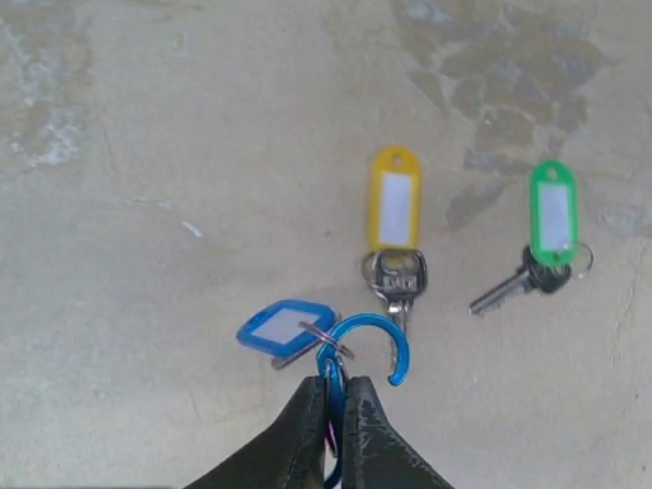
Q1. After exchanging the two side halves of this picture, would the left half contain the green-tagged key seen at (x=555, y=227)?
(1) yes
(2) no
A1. 1

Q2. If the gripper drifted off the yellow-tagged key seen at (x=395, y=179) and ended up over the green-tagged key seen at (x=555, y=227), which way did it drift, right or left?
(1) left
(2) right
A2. 2

